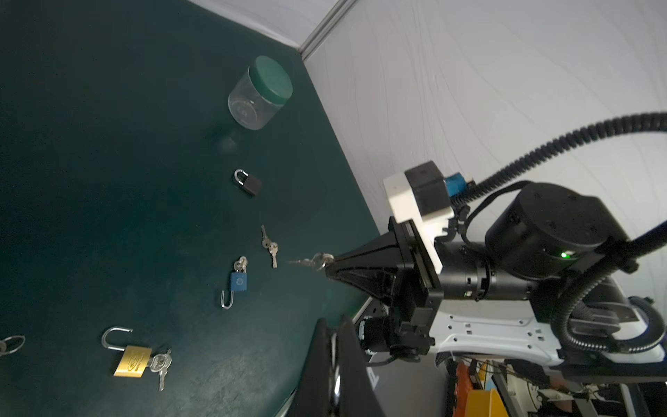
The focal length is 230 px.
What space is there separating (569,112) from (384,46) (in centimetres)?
46.2

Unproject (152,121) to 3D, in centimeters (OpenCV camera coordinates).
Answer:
(-26.5, -11.0, 35.2)

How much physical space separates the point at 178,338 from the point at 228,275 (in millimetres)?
92

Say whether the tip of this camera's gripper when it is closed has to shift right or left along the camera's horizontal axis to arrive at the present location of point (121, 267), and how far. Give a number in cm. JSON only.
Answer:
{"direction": "left", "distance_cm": 23.8}

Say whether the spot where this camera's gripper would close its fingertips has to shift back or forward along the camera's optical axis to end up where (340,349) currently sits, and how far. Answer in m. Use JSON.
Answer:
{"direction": "back", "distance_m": 0.017}

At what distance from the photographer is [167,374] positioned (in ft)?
0.87

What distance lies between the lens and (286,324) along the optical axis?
39.4 centimetres

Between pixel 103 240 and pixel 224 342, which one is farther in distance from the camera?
pixel 224 342

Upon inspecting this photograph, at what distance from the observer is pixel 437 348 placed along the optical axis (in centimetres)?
41.3

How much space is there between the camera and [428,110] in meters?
0.64

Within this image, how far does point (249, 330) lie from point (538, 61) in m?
0.75

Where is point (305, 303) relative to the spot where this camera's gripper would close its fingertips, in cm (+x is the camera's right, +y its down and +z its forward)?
(-4.3, 13.0, 34.3)

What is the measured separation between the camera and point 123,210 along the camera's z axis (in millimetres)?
288

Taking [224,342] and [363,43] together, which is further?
[363,43]

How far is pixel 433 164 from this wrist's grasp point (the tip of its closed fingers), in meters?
0.15

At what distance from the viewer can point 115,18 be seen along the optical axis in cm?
36.6

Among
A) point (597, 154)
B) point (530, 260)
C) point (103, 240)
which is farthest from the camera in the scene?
point (597, 154)

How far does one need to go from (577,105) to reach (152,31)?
32.81 inches

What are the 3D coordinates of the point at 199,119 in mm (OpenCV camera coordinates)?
(-227, -132, 411)

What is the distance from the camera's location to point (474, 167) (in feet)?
2.00

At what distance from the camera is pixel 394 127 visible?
0.70 metres

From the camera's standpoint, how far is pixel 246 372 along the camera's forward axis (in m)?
0.32

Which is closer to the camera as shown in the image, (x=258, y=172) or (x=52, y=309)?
(x=52, y=309)

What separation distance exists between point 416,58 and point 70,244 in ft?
2.49

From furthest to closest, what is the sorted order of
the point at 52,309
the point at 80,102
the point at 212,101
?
the point at 212,101, the point at 80,102, the point at 52,309

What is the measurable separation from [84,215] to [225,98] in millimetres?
304

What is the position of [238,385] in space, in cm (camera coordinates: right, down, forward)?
(-12.1, 23.2, 31.2)
